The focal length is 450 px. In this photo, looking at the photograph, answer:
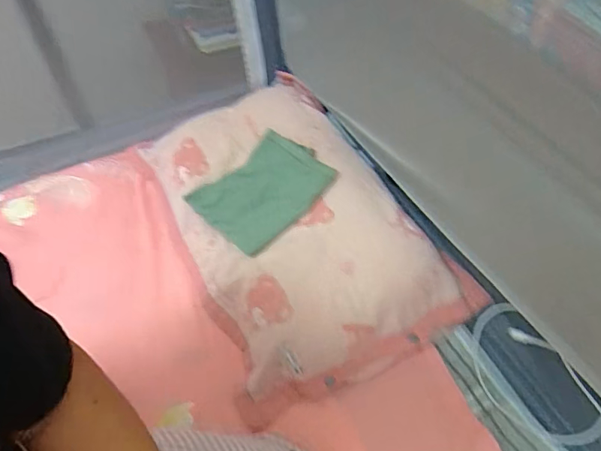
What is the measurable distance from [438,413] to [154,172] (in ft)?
1.932

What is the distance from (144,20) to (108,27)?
0.197 meters

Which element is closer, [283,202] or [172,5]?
[283,202]

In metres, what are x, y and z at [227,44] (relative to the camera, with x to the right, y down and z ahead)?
(-0.178, -0.442, 1.093)

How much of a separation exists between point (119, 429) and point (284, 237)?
1.233ft

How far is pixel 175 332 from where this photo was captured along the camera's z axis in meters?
0.696

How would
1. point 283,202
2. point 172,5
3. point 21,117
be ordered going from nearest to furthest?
point 283,202, point 172,5, point 21,117

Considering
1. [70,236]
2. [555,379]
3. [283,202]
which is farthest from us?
[70,236]

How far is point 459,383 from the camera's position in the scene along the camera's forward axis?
0.599 metres

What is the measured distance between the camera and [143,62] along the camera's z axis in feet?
4.663

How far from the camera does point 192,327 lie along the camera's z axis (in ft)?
2.236

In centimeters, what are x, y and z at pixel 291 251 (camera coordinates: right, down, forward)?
(-1.3, 3.7, 64.8)

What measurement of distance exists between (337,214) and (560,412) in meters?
0.386

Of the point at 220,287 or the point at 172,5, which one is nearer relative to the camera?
the point at 220,287

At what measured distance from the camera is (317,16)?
41.64 inches

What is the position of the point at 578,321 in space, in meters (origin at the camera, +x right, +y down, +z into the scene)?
(0.342, 0.119, 0.552)

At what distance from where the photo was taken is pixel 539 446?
21.73 inches

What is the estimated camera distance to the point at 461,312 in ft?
2.069

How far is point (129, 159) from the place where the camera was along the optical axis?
0.809m

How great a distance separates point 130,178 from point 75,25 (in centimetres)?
97.1

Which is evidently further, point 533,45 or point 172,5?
point 172,5

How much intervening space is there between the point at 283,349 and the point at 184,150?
14.74 inches

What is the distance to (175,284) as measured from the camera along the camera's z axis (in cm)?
72.2
